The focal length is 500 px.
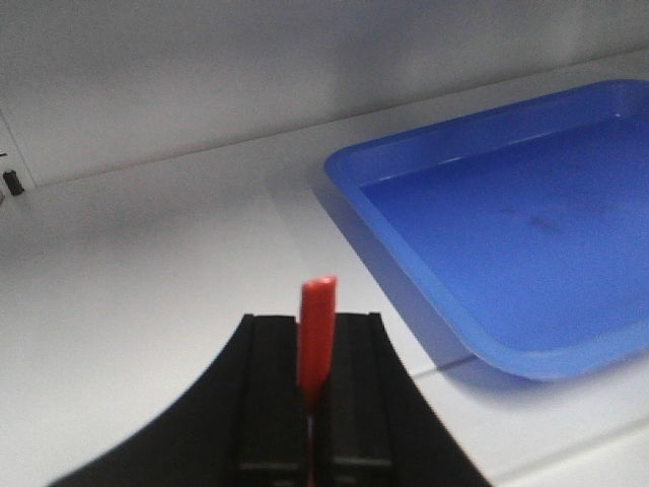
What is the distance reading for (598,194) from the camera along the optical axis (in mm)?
371

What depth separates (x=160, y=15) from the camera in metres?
0.47

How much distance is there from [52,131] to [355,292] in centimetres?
35.4

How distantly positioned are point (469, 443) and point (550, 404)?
4.5 cm

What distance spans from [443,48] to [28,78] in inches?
16.69

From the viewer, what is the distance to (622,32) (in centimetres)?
62.5

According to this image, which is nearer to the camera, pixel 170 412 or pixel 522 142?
pixel 170 412

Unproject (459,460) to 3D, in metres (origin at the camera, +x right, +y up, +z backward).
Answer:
(0.020, -0.033, -0.070)

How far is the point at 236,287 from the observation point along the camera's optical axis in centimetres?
33.6

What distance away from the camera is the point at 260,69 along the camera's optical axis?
1.696 feet

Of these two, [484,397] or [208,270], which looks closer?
[484,397]

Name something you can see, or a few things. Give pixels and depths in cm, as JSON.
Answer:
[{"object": "red spoon", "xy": [317, 304], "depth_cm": 8.4}]

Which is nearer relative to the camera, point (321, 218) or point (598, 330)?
point (598, 330)

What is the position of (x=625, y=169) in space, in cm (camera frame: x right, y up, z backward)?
(24.5, 4.1, -39.6)

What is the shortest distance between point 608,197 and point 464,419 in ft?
0.73

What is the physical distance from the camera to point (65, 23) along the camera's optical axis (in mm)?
445

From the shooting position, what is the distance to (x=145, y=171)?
0.51m

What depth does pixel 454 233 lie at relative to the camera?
1.150 ft
